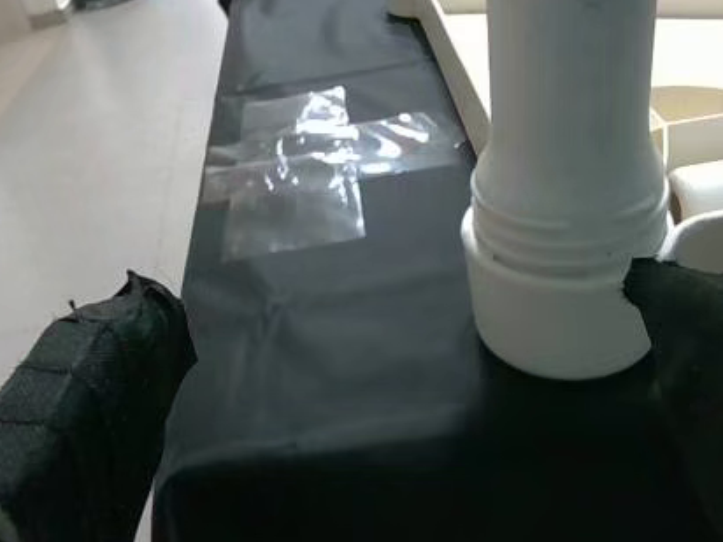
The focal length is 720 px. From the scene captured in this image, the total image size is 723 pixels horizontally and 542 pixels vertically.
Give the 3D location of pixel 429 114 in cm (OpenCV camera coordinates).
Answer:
(3.5, -7.9, 36.4)

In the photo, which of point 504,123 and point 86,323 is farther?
point 504,123

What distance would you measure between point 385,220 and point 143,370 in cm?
21.0

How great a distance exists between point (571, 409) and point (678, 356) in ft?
0.37

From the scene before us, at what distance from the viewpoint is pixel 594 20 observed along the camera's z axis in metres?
0.15

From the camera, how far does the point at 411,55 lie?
435 mm

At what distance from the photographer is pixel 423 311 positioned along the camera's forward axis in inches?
9.46

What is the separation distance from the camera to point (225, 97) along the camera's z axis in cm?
42.6

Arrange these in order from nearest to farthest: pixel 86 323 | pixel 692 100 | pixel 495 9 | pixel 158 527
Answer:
pixel 86 323, pixel 495 9, pixel 158 527, pixel 692 100

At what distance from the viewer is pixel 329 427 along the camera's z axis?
0.675 feet

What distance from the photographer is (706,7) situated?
16.66 inches

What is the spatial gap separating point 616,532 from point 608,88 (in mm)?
126

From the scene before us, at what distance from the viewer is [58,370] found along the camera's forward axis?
0.248ft

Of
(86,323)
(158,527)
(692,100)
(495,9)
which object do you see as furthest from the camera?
(692,100)

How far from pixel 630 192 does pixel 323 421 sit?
0.10 m

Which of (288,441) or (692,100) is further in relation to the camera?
(692,100)

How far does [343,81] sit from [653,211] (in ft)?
0.87

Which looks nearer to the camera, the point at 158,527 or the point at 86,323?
the point at 86,323

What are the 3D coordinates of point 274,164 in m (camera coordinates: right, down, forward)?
(-0.041, -0.051, 0.344)

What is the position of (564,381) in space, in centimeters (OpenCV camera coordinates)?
(5.8, 3.2, 20.7)

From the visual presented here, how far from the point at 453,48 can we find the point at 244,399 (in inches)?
8.75

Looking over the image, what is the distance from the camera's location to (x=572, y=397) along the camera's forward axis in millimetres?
202

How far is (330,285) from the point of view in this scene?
260 millimetres
